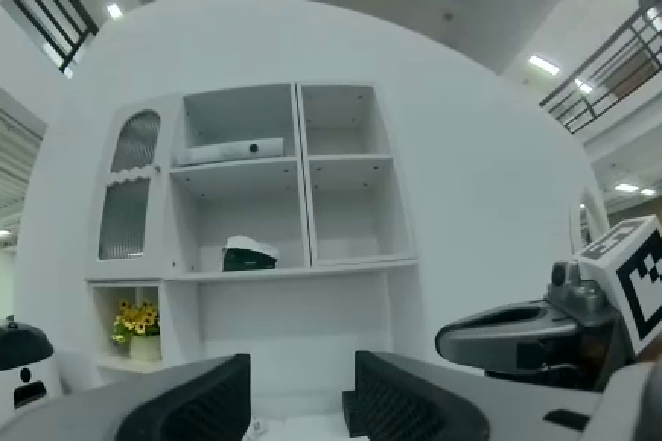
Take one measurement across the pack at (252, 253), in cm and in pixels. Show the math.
Physical size ≈ 15.1 cm
Edges: (222, 253), (277, 253)
Apparent size = 277 - 222 = 55 px
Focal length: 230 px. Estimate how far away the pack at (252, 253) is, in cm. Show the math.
Distance from the camera = focal length * physical size / apparent size = 230 * 15.1 / 55 = 63.1 cm
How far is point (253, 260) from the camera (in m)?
0.622
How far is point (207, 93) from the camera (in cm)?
68.7
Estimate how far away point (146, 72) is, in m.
1.004
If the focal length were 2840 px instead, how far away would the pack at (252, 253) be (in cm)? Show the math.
Distance from the camera = focal length * physical size / apparent size = 2840 * 15.1 / 55 = 779.7 cm
